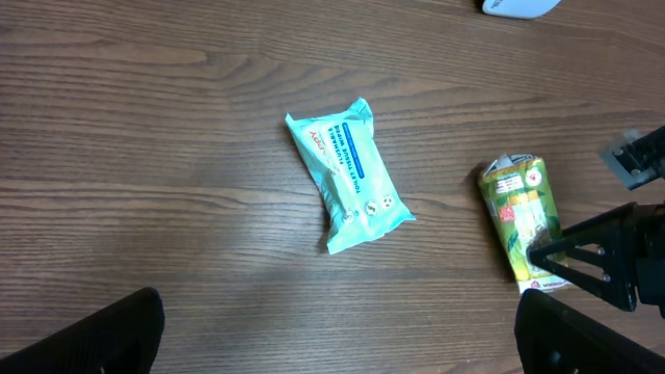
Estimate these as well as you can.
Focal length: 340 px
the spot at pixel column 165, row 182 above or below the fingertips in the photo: above
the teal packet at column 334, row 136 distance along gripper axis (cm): 20.5
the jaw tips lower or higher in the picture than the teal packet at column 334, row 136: lower
